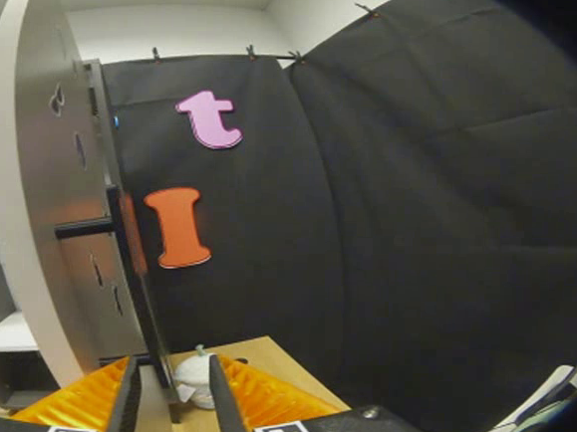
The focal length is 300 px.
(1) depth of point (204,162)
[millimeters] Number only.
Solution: 886
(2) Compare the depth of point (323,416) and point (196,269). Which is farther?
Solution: point (196,269)
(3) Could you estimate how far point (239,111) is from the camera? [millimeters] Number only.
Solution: 941
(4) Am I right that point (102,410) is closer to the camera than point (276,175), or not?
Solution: Yes.
